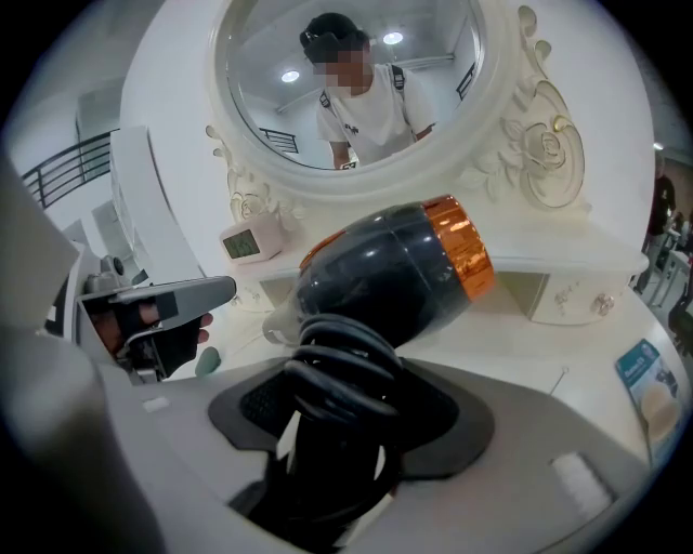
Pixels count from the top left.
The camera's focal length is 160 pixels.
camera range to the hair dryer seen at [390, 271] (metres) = 0.075
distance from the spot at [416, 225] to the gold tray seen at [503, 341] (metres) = No gold tray in view.
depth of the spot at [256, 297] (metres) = 0.279
